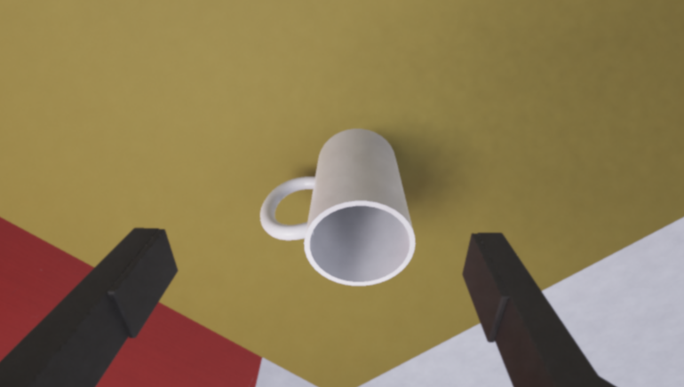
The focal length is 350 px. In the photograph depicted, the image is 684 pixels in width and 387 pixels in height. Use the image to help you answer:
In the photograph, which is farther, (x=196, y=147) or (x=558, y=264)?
(x=558, y=264)

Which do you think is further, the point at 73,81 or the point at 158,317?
the point at 158,317

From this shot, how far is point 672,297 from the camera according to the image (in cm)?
132.8

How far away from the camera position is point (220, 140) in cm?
29.1

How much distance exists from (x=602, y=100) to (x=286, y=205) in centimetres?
27.4

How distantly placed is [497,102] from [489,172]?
6.3cm

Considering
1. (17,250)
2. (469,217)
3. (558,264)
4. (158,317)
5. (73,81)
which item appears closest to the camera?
(73,81)

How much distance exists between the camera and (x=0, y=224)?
55.6 cm

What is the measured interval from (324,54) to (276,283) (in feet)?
0.793

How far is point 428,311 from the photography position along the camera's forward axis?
40.1 centimetres

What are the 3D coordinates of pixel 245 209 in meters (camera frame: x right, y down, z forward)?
(-0.089, 0.015, 0.328)

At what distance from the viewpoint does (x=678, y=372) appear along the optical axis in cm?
159.9

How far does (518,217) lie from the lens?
0.326m

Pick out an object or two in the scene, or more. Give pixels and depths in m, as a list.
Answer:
- mug [352, 230]: 0.273 m

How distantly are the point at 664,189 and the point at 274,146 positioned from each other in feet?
1.150

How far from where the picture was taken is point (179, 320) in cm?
67.0

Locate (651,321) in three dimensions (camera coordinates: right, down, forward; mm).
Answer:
(1288, 534, 1407)

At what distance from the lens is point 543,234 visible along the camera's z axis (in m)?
0.337
